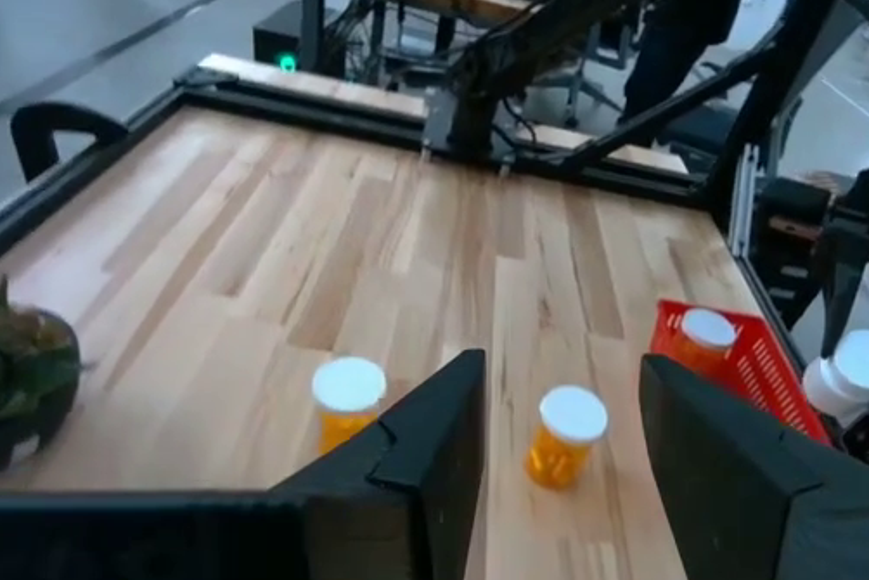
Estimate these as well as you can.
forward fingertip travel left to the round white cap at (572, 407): 235 mm
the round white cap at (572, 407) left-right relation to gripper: right
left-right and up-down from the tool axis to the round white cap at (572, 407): right by 25 mm, then down by 153 mm
